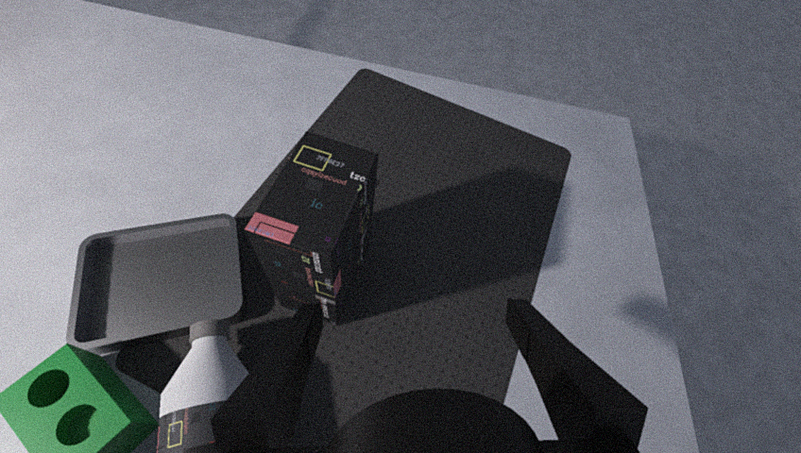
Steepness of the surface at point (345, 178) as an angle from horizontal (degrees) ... 0
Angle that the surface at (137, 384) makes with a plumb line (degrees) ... 88
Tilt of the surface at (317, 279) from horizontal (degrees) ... 90
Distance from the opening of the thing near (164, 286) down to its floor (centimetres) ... 1.6
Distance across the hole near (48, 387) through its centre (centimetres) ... 2.6
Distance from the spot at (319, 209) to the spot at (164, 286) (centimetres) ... 21.2
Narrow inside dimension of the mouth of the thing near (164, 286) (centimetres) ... 10.0
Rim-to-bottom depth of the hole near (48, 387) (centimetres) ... 3.5
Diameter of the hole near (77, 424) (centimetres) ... 2.6
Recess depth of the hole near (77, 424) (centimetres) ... 1.3
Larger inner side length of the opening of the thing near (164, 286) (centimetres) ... 12.7
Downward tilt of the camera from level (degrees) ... 59
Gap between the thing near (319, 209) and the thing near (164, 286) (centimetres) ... 3.1
